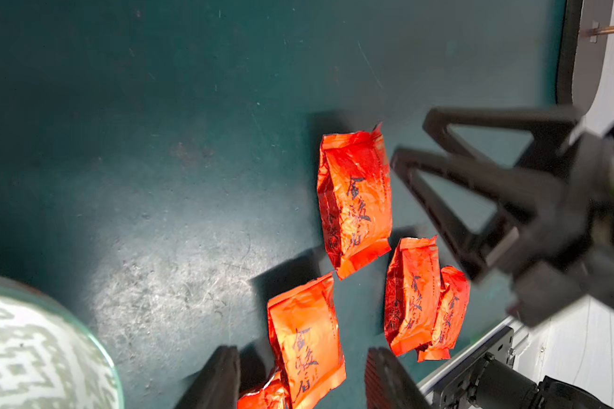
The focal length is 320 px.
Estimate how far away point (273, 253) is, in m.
0.210
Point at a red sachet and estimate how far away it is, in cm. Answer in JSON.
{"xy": [355, 204], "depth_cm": 20.1}
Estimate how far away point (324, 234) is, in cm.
22.2
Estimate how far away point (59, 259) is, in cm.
14.2
